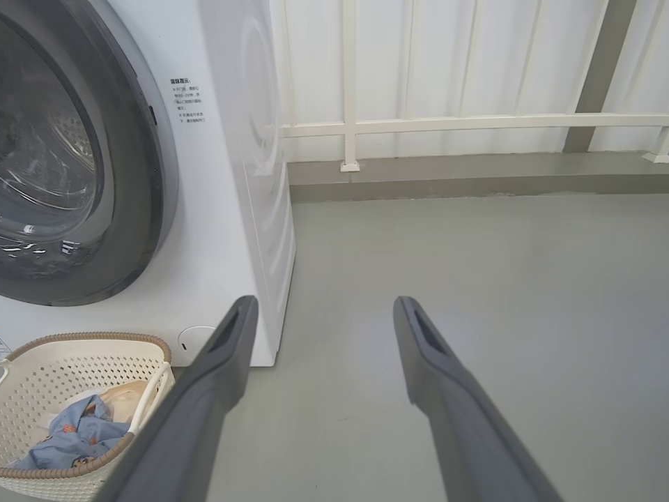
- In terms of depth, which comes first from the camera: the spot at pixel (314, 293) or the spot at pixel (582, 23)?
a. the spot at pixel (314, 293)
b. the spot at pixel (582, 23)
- a. the spot at pixel (314, 293)
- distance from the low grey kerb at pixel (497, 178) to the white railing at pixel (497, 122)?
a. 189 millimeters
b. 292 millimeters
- a. 189 millimeters
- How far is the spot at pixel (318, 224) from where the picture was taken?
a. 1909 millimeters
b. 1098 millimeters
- b. 1098 millimeters
